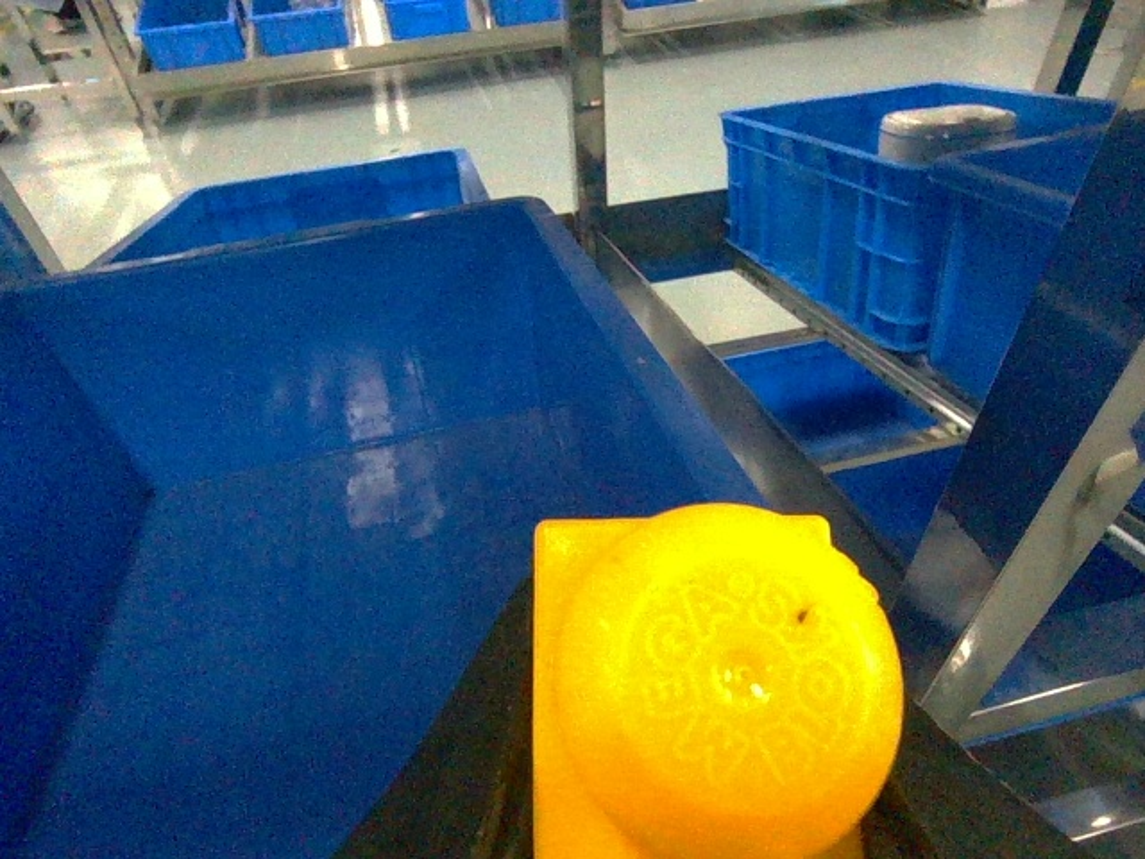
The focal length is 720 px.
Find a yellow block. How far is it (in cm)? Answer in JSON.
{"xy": [718, 675], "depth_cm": 5.8}
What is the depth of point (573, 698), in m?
0.062
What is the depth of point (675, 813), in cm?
5.7
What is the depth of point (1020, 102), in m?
0.829
